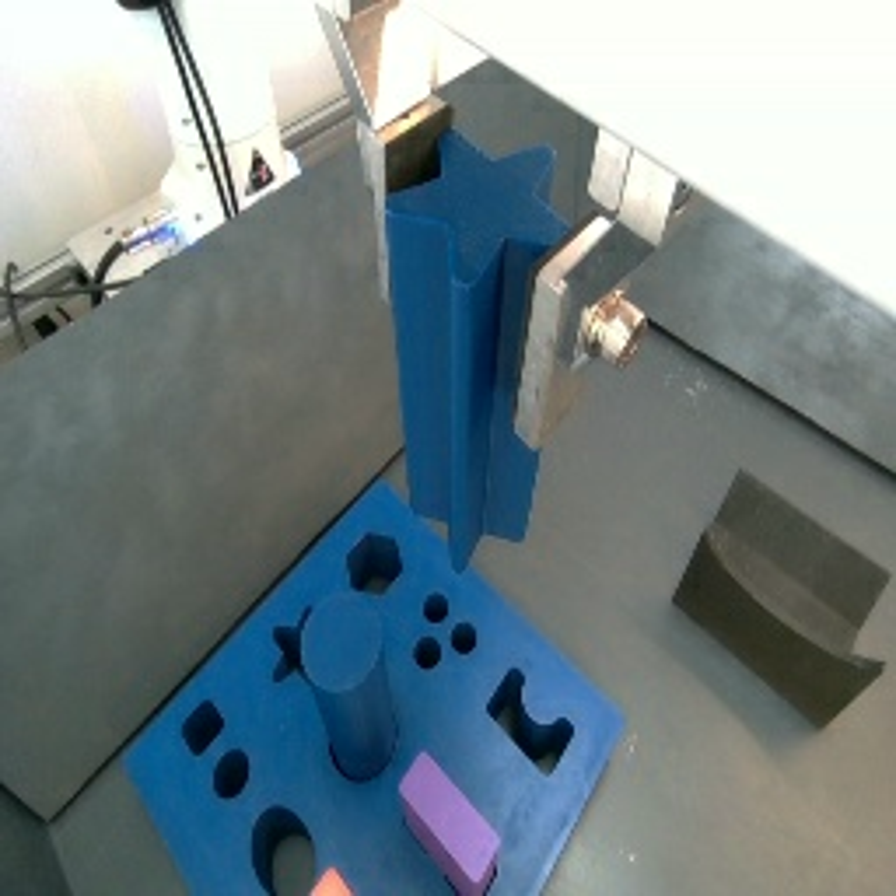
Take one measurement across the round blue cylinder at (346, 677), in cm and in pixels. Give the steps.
Physical size ≈ 9.8 cm
Endpoints: (335, 597), (361, 777)
Size in pixels = √((361 − 335)² + (777 − 597)²) = 182 px
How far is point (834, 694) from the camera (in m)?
0.37
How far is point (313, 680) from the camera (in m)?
0.26
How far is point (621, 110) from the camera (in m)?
0.08
